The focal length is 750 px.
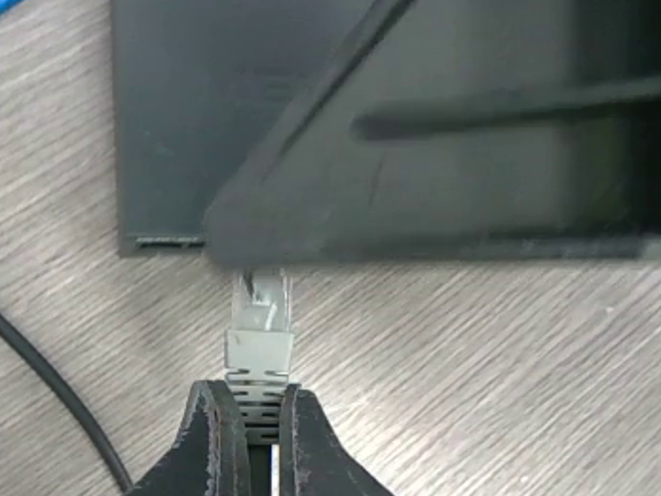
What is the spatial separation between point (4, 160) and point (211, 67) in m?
0.072

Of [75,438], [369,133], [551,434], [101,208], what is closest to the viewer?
[369,133]

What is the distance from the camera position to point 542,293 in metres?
0.285

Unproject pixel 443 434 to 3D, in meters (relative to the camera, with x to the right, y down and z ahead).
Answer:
(0.039, 0.064, 0.255)

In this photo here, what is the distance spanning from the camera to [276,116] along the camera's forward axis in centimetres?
24.0

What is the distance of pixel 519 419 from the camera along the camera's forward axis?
267 millimetres

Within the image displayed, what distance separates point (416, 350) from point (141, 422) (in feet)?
0.320

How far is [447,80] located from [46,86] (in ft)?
0.541

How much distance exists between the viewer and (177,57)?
0.769 feet

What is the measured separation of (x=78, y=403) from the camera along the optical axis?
0.216 meters

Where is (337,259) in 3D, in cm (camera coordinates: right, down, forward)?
(0.1, 0.2, 13.2)

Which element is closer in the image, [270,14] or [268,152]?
[268,152]

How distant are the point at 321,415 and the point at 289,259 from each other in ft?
0.095

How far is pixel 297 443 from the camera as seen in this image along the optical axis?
10.6cm

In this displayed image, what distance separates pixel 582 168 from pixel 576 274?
7.15 inches

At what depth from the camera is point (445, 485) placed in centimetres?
25.0

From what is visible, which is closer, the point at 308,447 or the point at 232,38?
the point at 308,447

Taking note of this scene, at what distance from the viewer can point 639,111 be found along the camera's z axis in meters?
0.117

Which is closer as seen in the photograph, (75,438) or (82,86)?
(75,438)

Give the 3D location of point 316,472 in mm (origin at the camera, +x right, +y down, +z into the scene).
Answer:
(-2, 29, 95)

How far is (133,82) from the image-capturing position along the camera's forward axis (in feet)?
0.746

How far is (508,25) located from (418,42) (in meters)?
0.014

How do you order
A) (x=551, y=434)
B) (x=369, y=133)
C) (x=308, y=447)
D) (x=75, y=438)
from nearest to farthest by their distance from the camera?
(x=308, y=447) < (x=369, y=133) < (x=75, y=438) < (x=551, y=434)
